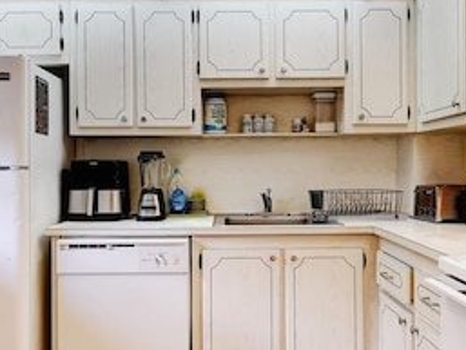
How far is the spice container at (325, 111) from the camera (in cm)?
310.7
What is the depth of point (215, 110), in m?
2.95
